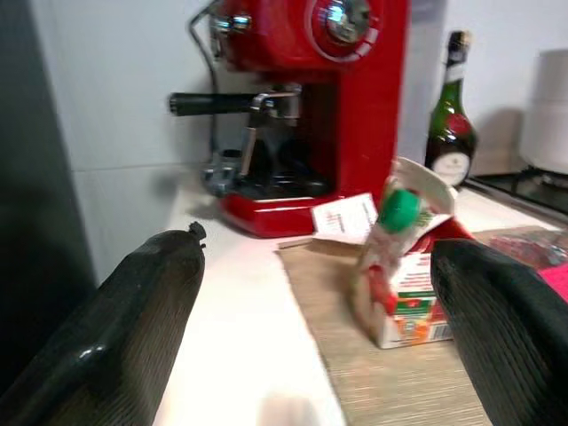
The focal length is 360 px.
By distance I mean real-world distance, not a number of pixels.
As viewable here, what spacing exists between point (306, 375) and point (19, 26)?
0.519 metres

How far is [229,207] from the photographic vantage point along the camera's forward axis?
436 mm

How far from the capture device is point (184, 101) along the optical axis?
1.395 ft

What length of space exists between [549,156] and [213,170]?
0.469m

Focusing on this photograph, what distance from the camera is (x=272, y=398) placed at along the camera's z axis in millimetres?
205

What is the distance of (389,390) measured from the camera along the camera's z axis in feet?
0.676

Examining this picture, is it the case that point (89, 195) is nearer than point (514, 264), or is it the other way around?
point (514, 264)

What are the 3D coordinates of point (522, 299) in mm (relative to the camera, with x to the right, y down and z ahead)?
(42, 16, 65)

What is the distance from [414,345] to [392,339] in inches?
0.70

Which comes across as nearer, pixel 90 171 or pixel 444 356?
pixel 444 356

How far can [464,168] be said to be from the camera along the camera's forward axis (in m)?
0.559

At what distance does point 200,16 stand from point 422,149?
0.311 meters

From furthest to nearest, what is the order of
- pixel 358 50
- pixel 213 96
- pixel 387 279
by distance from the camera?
pixel 213 96, pixel 358 50, pixel 387 279

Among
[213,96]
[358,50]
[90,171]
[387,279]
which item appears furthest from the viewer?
[90,171]

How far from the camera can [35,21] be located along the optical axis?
47.5 cm

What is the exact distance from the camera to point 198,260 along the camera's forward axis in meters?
0.094

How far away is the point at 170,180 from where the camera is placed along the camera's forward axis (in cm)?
58.3

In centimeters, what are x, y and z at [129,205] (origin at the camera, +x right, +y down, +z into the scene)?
(-25.7, -1.2, 58.3)

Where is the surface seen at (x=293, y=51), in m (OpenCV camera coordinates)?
(0.006, -0.159, 0.353)

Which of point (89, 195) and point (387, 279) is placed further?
point (89, 195)

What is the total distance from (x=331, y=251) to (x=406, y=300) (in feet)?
0.509

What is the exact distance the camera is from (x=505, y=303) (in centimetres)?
6.7

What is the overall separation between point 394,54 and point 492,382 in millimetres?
371
